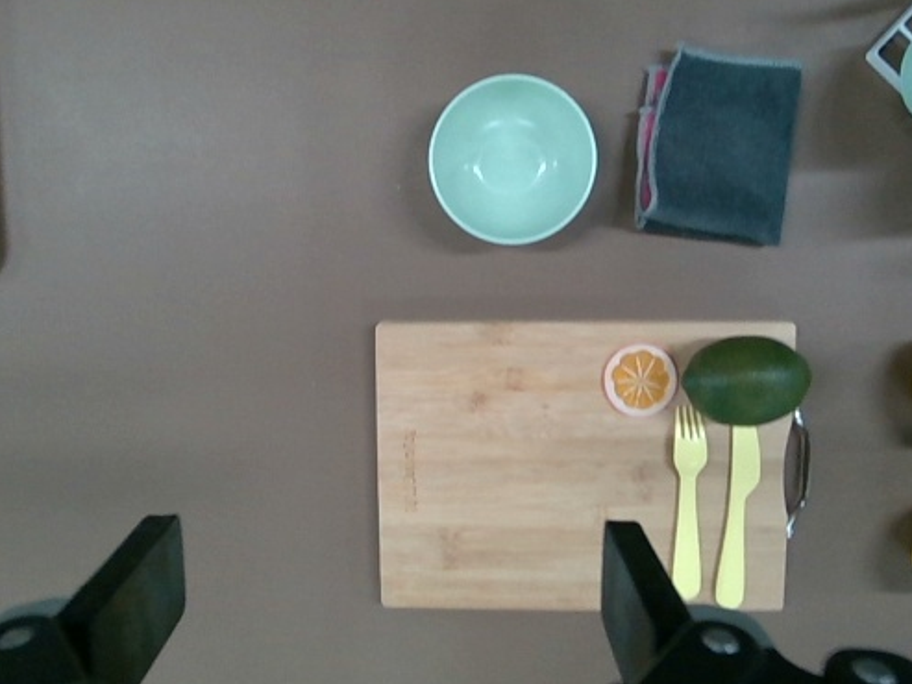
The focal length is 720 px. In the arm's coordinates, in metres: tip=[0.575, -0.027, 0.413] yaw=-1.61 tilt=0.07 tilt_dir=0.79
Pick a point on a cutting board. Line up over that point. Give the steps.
Cutting board: at (509, 459)
Going straight down, the gripper lands at: (455, 319)
Offset right in the picture ≈ 0.041 m
Offset up in the picture ≈ -0.112 m
Picture right, in the arm's axes = (cos(yaw), sin(yaw)) = (cos(-1.61), sin(-1.61)) = (-0.039, -0.999)
Picture up, in the arm's axes = (-sin(yaw), cos(yaw)) = (0.999, -0.039)
Move = offset right × picture right + offset up × picture up = 0.041 × (-0.039, -0.999) + (-0.112) × (0.999, -0.039) = (-0.113, -0.037) m
Target = tip + move = (0.575, -0.027) + (-0.113, -0.037) = (0.462, -0.064) m
Distance to move = √((-0.113)² + (-0.037)²) = 0.119 m
Lined up to begin with (within 0.02 m)? 0.119 ≥ 0.02, so no
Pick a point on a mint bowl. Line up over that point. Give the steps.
Mint bowl: at (513, 154)
Going straight down, the gripper lands at: (455, 319)
Offset right in the picture ≈ 0.045 m
Offset up in the picture ≈ 0.128 m
Picture right, in the arm's axes = (cos(yaw), sin(yaw)) = (cos(-1.61), sin(-1.61)) = (-0.039, -0.999)
Picture up, in the arm's axes = (-sin(yaw), cos(yaw)) = (0.999, -0.039)
Move = offset right × picture right + offset up × picture up = 0.045 × (-0.039, -0.999) + 0.128 × (0.999, -0.039) = (0.126, -0.050) m
Target = tip + move = (0.575, -0.027) + (0.126, -0.050) = (0.701, -0.077) m
Distance to move = √(0.126² + (-0.050)²) = 0.136 m
Lined up to begin with (within 0.02 m)? 0.136 ≥ 0.02, so no
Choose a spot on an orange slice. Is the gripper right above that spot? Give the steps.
Orange slice: at (640, 378)
Going straight down, the gripper lands at: (455, 319)
Offset right in the picture ≈ 0.144 m
Offset up in the picture ≈ -0.045 m
Picture right, in the arm's axes = (cos(yaw), sin(yaw)) = (cos(-1.61), sin(-1.61)) = (-0.039, -0.999)
Picture up, in the arm's axes = (-sin(yaw), cos(yaw)) = (0.999, -0.039)
Move = offset right × picture right + offset up × picture up = 0.144 × (-0.039, -0.999) + (-0.045) × (0.999, -0.039) = (-0.051, -0.142) m
Target = tip + move = (0.575, -0.027) + (-0.051, -0.142) = (0.524, -0.169) m
Distance to move = √((-0.051)² + (-0.142)²) = 0.151 m
Lined up (within 0.02 m)? 0.151 ≥ 0.02, so no
